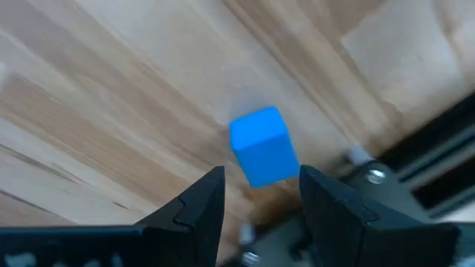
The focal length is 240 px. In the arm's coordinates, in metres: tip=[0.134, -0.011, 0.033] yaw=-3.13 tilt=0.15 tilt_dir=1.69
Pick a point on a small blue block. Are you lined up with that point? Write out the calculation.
Small blue block: pixel (261, 144)
Where the gripper would land: (260, 150)
Offset right in the image ≈ 0.000 m
Offset up in the image ≈ 0.003 m
Image right, in the arm's axes = (cos(yaw), sin(yaw)) = (cos(-3.13), sin(-3.13)) = (-1.000, -0.012)
Image up, in the arm's axes = (-sin(yaw), cos(yaw)) = (0.012, -1.000)
Move = offset right * image right + offset up * image up = 0.000 * (-1.000, -0.012) + 0.003 * (0.012, -1.000) = (0.000, -0.003) m
New position = tip + move = (0.134, -0.011) + (0.000, -0.003) = (0.134, -0.014) m
Distance to move = sqrt(0.000^2 + (-0.003)^2) = 0.003 m
Lined up (within 0.02 m)? 0.003 < 0.02, so yes
